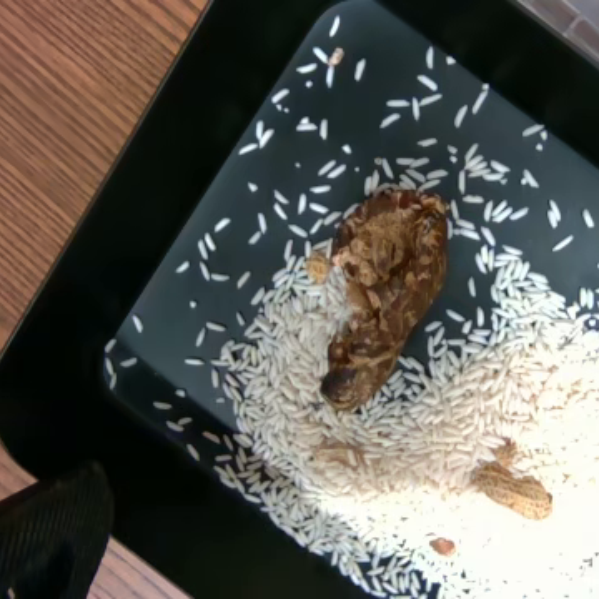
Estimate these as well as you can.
sideways and vertical correction to aim the gripper at the brown food scrap located at (x=390, y=247)? Roughly is fine. Don't use digits. right: one centimetre and up: two centimetres
How much reach is still needed along the approach axis to get level with the brown food scrap located at (x=390, y=247)? Roughly is fine. Don't use digits. eight centimetres
